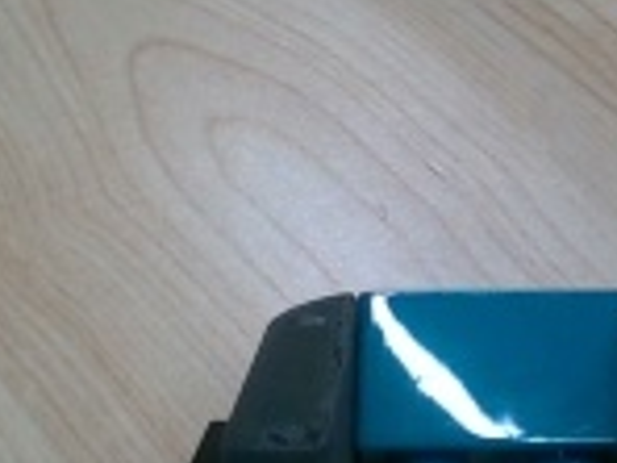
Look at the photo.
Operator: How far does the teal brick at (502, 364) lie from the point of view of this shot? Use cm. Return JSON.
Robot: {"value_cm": 8.7}
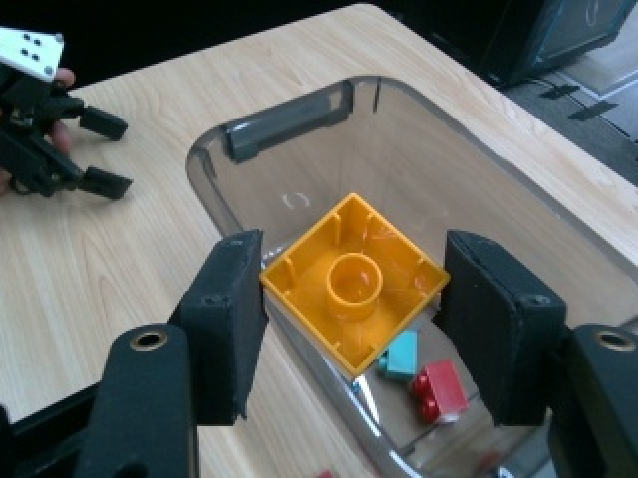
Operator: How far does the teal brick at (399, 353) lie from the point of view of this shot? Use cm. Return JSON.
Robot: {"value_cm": 29.8}
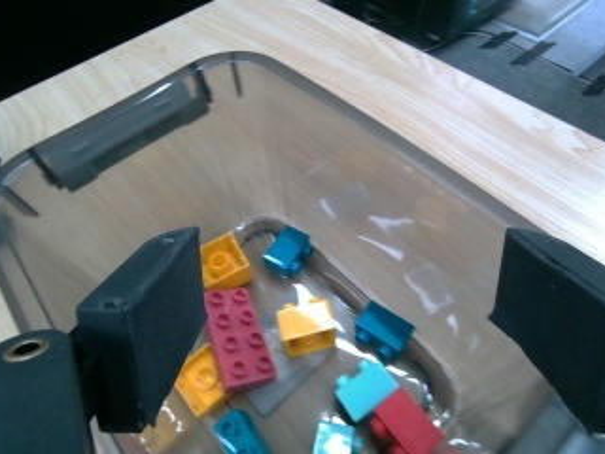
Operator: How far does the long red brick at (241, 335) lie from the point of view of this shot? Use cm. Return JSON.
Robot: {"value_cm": 24.7}
